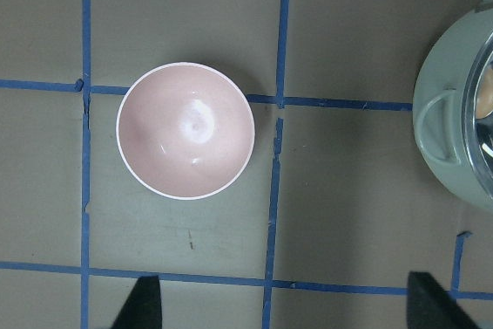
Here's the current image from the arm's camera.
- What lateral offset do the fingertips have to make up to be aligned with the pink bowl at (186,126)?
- Left by 0.090 m
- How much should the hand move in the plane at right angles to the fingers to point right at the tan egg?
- Right by 0.241 m, then up by 0.083 m
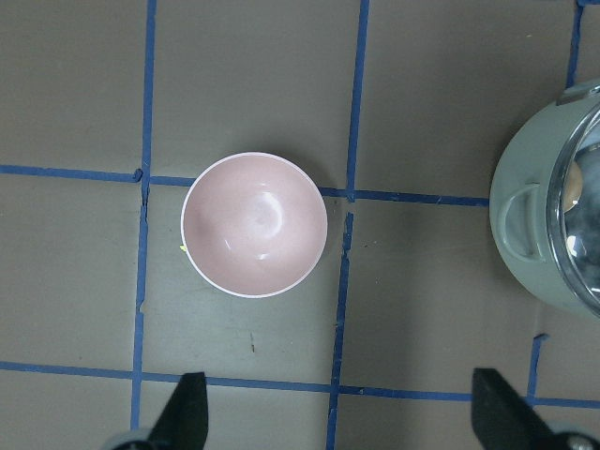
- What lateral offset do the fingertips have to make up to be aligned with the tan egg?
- Right by 0.269 m
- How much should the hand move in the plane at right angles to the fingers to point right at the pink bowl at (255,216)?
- Left by 0.067 m, then up by 0.033 m
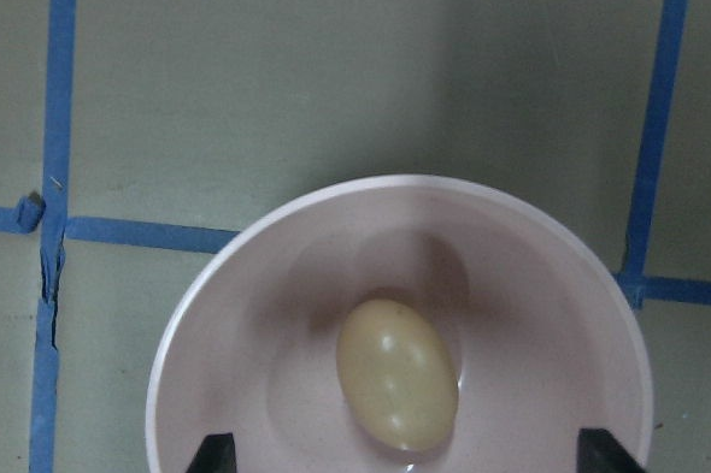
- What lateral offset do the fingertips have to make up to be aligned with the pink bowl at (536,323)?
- Right by 0.052 m
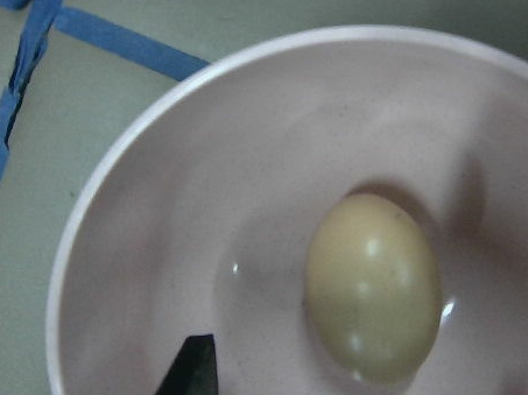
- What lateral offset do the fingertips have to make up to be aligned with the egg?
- Left by 0.002 m
